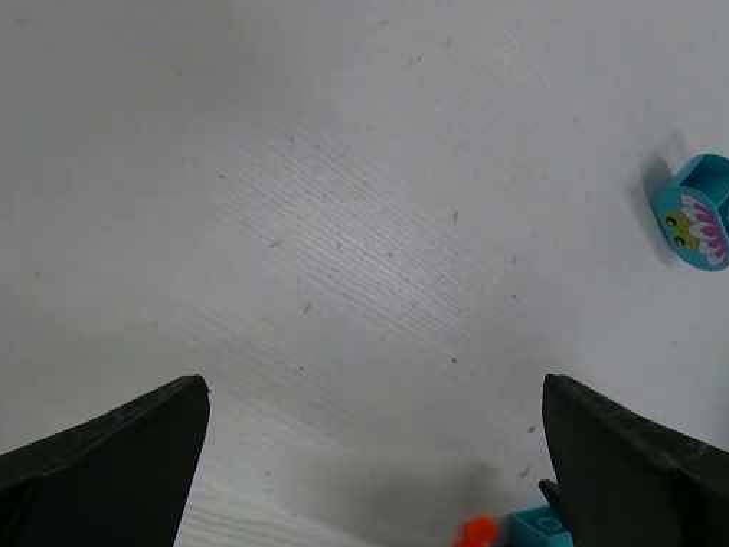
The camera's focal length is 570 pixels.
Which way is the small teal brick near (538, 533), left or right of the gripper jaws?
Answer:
Right.
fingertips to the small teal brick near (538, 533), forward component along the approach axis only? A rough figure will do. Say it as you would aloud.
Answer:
Two centimetres.
